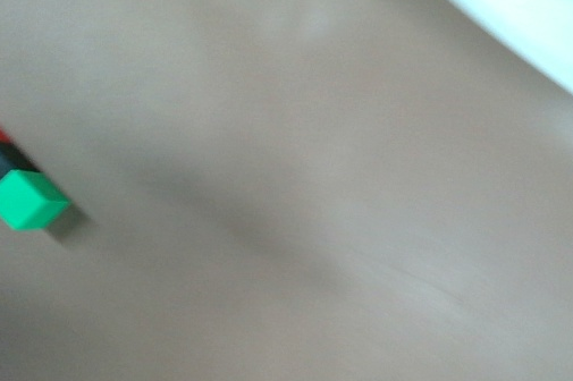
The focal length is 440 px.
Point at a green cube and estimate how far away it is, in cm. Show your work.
Location: (24, 199)
Edge pixels: (5, 220), (47, 179)
Apparent span = √((47 − 5)² + (220 − 179)²) = 59 px
Real span ≈ 4.8 cm
Depth = focal length × real span / apparent span = 440 × 4.8 / 59 = 35.8 cm
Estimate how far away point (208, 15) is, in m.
0.383
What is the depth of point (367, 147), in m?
0.398
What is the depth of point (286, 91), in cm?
39.1
